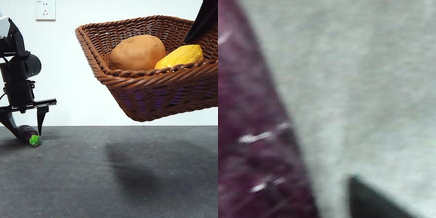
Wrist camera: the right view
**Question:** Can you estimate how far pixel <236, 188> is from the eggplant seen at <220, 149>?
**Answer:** Around 1.1 centimeters.

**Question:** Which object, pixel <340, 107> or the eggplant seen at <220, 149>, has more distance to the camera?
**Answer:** Pixel <340, 107>.

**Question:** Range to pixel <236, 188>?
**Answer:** Around 11.1 centimeters.

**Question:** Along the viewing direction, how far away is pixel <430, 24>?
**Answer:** Around 16.6 centimeters.

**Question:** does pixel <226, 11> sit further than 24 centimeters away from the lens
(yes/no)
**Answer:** No.

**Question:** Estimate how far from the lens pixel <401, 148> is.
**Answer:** Around 16.7 centimeters.

